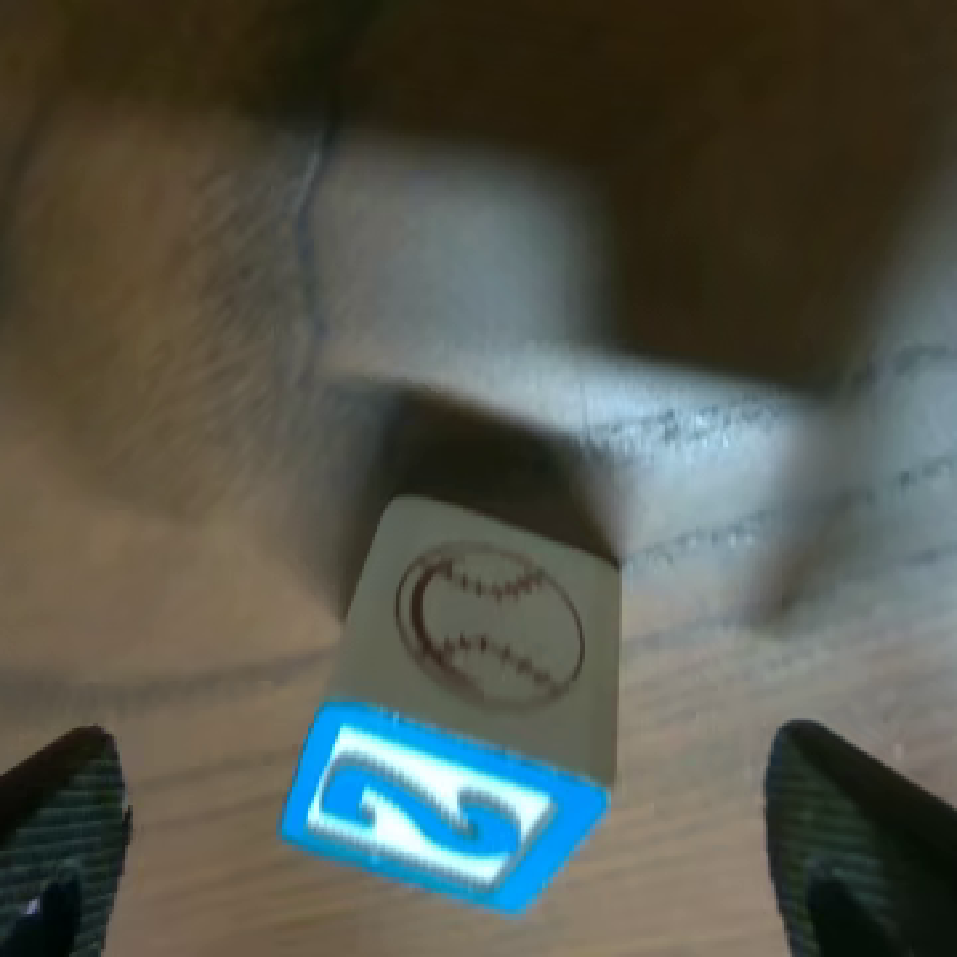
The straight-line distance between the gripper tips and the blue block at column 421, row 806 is 0.008 m.
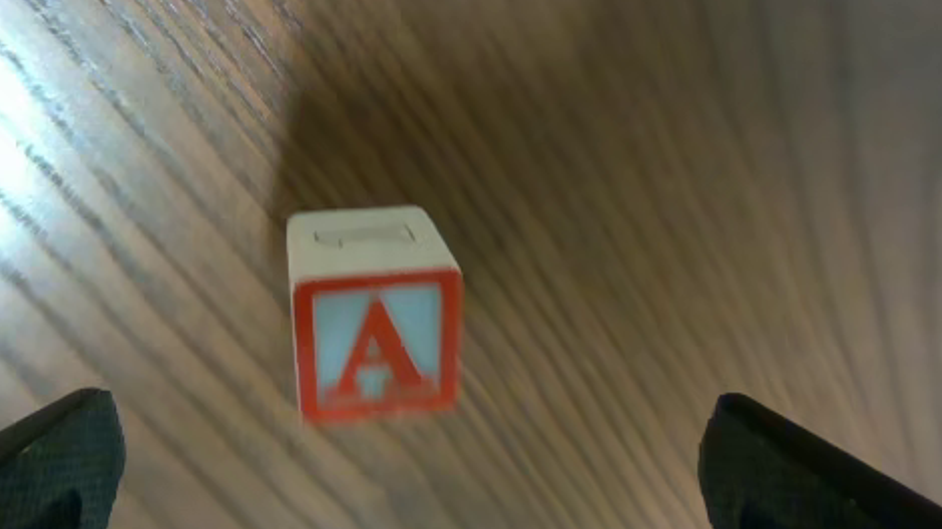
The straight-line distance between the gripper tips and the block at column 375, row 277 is 0.027 m.
